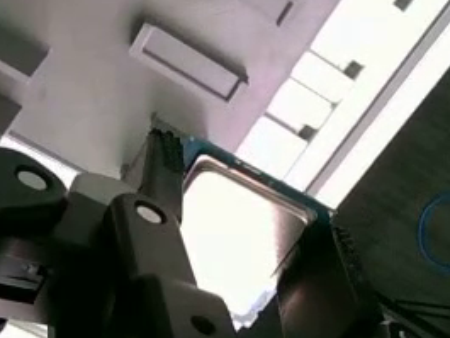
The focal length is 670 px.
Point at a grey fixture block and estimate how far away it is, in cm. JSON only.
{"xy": [157, 48], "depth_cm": 31.9}
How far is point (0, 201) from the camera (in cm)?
9.8
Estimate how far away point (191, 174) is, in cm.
14.2
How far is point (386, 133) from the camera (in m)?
0.357
